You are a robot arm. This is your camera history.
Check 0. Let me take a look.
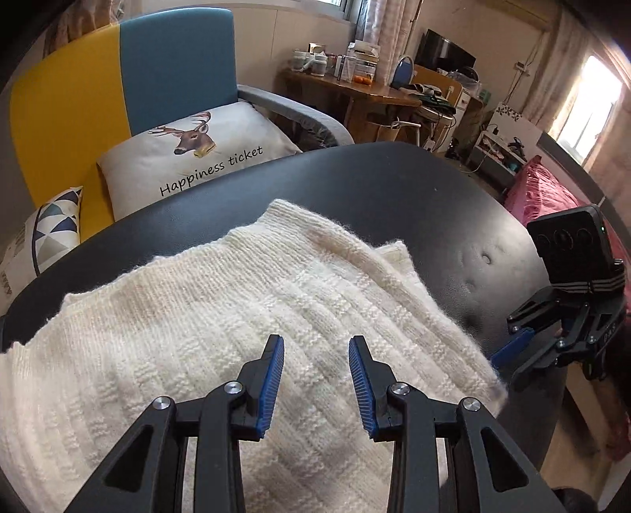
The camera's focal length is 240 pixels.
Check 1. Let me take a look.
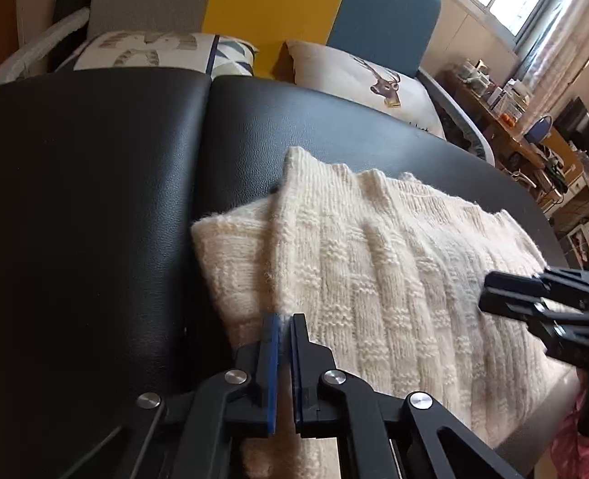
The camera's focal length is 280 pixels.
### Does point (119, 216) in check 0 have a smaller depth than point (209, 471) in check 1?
No.

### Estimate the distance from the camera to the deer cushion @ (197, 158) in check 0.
46.6 cm.

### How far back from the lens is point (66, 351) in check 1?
11.0 cm.

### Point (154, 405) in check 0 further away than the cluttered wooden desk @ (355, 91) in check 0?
No.

